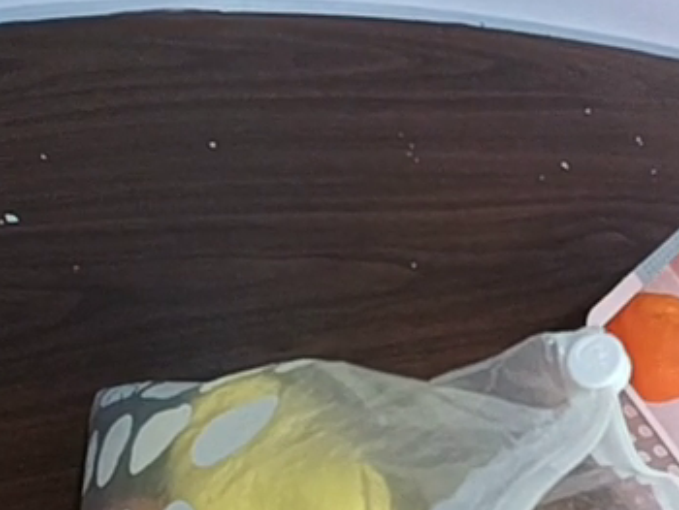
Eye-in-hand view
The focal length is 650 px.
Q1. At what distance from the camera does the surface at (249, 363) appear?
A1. 0.360 m

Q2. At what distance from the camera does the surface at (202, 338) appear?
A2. 0.359 m

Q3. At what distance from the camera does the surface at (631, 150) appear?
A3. 0.552 m

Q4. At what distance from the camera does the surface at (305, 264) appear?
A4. 0.400 m

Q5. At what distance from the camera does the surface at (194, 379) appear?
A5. 0.346 m

